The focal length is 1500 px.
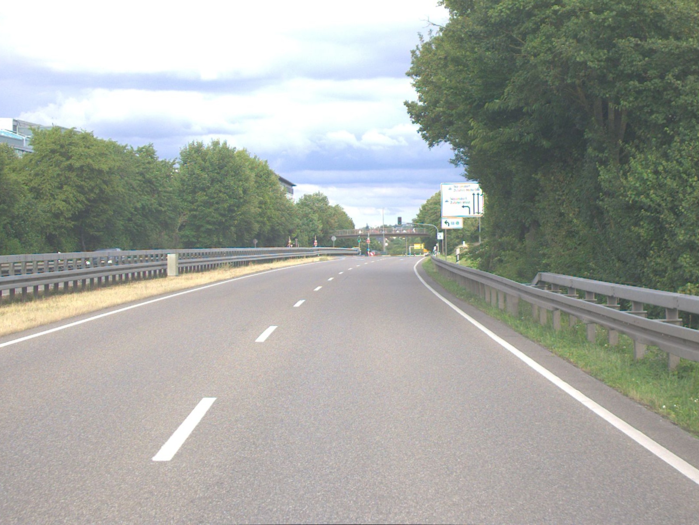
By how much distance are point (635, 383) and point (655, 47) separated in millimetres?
12682

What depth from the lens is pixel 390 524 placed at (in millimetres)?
8005

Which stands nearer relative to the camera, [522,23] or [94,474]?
[94,474]

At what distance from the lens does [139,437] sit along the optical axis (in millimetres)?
11318

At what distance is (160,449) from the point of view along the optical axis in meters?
10.8

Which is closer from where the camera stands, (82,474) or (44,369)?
(82,474)

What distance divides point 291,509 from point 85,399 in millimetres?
5946

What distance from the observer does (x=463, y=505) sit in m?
8.57

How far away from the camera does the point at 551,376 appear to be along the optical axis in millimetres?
16420

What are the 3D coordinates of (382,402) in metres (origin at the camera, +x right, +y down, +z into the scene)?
(0.31, 1.28, 13.84)

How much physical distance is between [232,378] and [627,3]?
14.0 m

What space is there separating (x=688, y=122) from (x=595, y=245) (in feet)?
30.9

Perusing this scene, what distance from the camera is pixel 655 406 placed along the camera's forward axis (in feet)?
45.1

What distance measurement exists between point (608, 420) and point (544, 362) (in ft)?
19.5

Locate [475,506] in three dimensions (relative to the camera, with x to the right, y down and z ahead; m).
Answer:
(0.72, 1.38, 8.55)

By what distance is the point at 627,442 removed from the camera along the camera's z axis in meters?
11.2

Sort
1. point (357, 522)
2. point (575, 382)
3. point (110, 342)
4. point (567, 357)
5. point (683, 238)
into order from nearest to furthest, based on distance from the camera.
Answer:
point (357, 522), point (575, 382), point (567, 357), point (110, 342), point (683, 238)

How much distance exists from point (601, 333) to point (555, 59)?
728 cm

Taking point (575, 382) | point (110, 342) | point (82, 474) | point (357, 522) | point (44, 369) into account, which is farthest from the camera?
point (110, 342)

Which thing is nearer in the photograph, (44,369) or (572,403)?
(572,403)

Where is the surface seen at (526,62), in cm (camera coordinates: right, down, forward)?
(392, -439, 3321)

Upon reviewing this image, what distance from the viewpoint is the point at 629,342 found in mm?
20624

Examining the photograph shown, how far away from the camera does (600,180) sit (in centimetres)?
3282
